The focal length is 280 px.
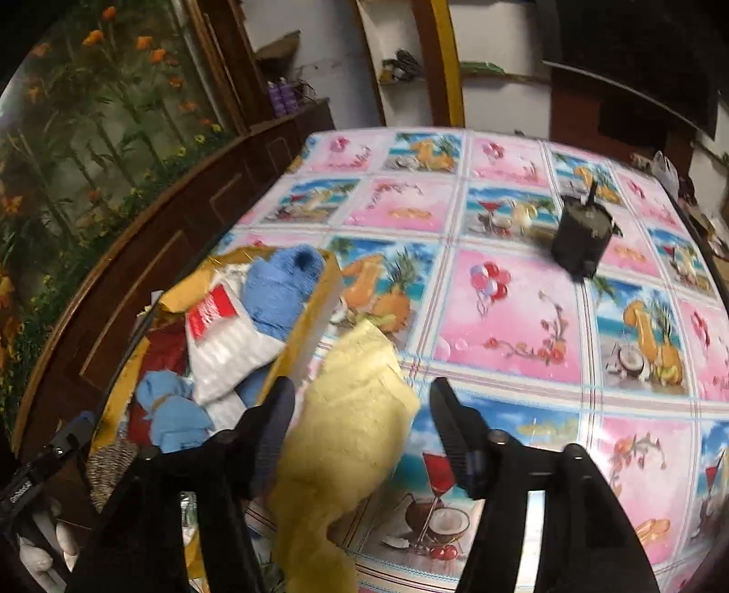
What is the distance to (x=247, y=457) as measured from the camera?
0.071 metres

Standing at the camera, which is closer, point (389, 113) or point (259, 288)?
point (259, 288)

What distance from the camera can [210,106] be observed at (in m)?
0.898

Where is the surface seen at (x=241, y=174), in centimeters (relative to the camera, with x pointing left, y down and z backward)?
(56.1, -62.9, -112.2)

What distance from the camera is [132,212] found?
0.710 meters

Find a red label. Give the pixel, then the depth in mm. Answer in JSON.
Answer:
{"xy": [213, 312], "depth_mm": 192}

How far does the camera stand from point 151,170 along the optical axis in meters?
0.763

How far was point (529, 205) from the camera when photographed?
0.968 ft

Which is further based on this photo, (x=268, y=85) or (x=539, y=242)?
(x=268, y=85)

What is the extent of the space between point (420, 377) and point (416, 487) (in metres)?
0.080

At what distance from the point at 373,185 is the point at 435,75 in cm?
115.9

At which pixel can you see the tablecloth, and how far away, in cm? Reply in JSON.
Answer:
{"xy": [523, 320], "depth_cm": 20.4}

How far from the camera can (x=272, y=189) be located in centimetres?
46.3

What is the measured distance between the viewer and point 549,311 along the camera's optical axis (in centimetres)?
20.3

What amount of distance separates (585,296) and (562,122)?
1.446m

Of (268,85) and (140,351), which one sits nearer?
(140,351)

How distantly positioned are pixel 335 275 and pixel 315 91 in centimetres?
168.2

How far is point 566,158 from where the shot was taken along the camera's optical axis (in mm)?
339

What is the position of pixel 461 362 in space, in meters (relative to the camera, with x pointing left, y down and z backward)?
(-0.074, 0.039, -0.196)
